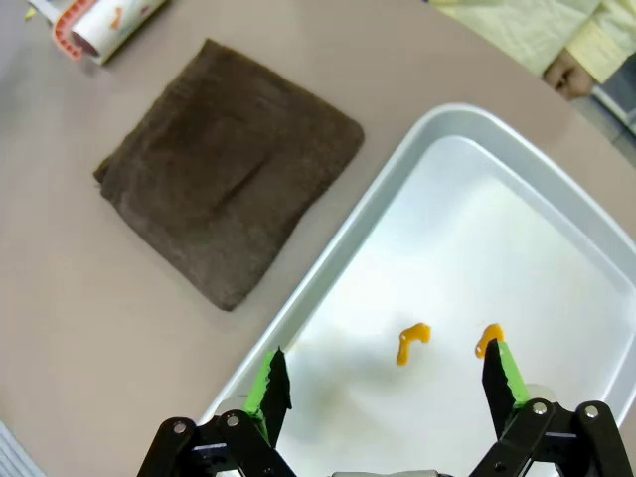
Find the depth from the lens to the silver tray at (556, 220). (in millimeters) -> 247
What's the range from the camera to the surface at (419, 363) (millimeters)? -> 235
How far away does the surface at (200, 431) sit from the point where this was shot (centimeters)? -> 8.8
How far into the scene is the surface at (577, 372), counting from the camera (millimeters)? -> 228
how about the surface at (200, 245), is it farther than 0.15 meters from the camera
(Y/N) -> Y
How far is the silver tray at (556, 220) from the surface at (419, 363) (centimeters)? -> 16.2
